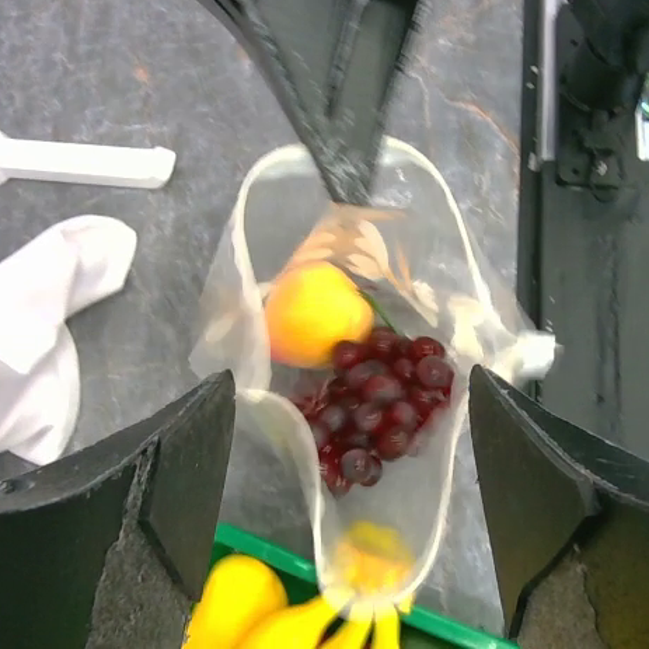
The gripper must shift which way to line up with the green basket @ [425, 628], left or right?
Right

